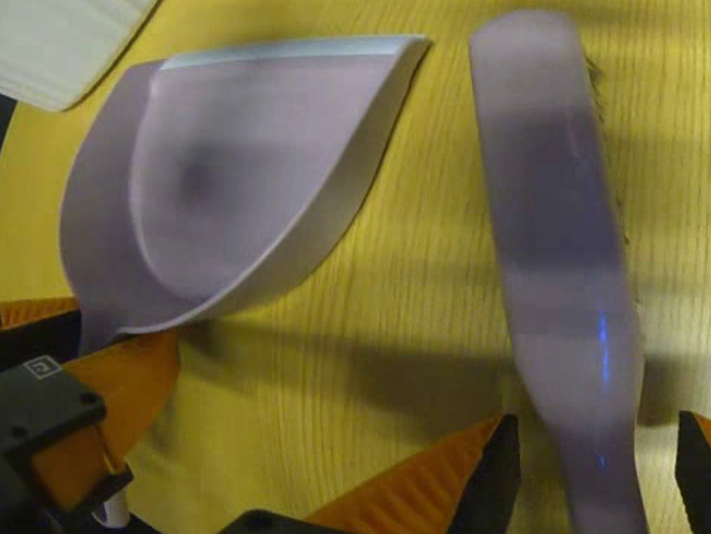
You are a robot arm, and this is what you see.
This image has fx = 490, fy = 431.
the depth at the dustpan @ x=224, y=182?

around 23.6 centimeters

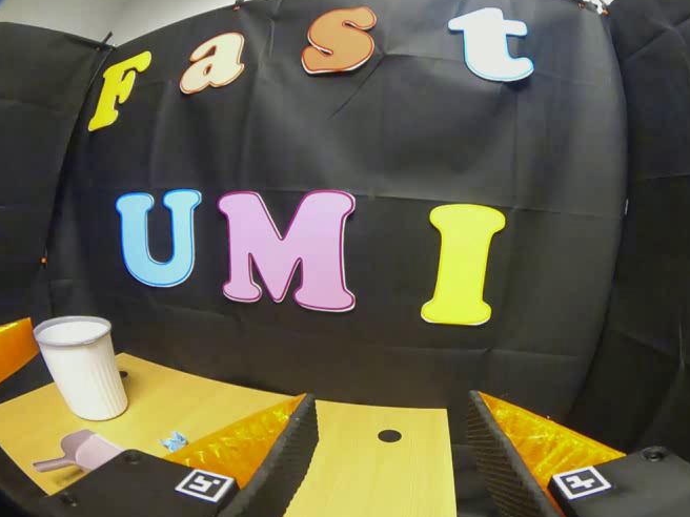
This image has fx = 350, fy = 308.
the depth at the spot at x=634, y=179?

around 60.0 centimeters

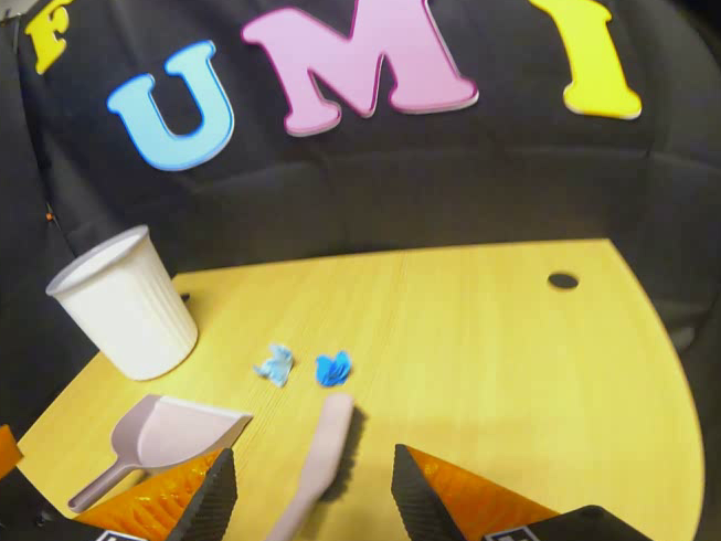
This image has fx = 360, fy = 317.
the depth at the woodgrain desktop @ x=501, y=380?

around 39.9 centimeters

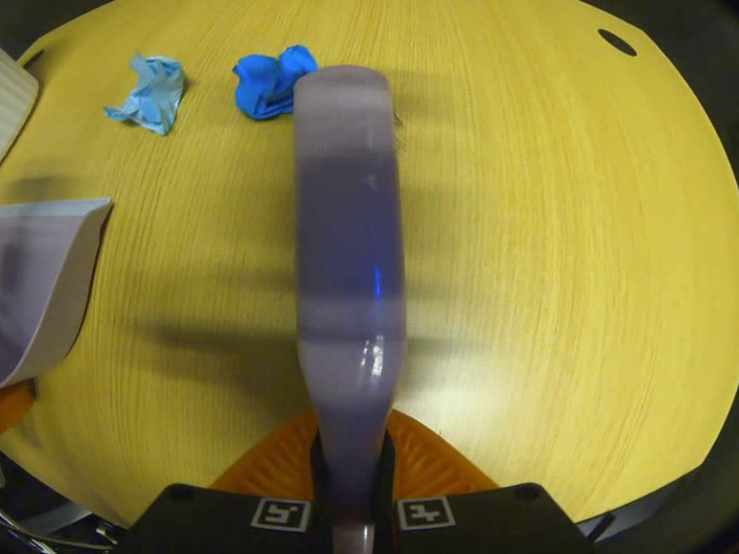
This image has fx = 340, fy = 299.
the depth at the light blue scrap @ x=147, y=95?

around 14.6 centimeters

